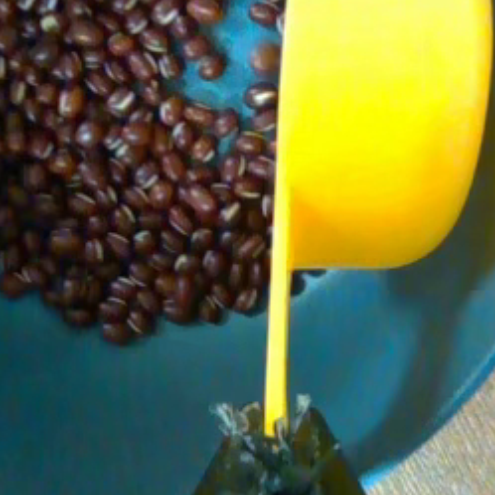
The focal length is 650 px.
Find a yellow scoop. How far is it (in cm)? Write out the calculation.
Location: (388, 2)
Endpoints: (278, 159), (472, 174)
Size in pixels = √((472 − 278)² + (174 − 159)²) = 195 px
Physical size ≈ 3.0 cm
Depth = focal length × physical size ÷ size in pixels = 650 × 3.0 ÷ 195 = 10.0 cm
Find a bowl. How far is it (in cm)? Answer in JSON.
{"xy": [22, 438], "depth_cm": 13.4}
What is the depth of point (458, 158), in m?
0.098
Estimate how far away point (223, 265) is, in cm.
16.3
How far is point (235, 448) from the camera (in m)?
0.076
